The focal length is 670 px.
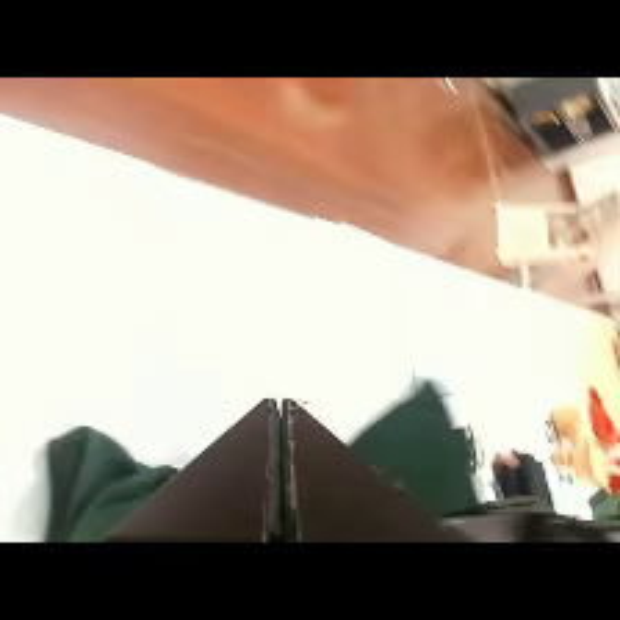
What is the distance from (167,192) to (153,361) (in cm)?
17.8

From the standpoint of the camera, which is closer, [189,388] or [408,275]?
[189,388]

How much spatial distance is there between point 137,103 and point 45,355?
29.6 centimetres

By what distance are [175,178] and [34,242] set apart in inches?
7.79

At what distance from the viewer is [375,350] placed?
0.943m

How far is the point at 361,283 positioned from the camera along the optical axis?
958mm

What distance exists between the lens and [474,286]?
134.6cm

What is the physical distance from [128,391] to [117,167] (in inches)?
8.31

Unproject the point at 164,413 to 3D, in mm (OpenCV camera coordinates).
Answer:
(-112, 84, 598)

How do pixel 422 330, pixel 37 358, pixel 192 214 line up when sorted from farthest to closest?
pixel 422 330, pixel 192 214, pixel 37 358

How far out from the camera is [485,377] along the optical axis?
127.3cm

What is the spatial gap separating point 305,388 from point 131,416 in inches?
10.50

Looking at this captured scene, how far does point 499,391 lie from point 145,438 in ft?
2.993

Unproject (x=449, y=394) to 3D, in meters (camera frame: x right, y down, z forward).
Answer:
(0.269, 0.123, 1.115)

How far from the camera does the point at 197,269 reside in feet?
2.223

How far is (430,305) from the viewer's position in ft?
3.737

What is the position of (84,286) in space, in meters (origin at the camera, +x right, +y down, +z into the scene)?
(-0.172, -0.029, 0.558)

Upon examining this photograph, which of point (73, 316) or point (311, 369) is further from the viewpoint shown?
point (311, 369)

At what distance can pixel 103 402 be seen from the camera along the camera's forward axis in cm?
54.7

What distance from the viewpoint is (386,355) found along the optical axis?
96.8 cm

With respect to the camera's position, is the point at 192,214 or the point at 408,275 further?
the point at 408,275

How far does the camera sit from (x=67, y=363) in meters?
0.528

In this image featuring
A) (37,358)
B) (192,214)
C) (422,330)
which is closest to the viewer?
(37,358)
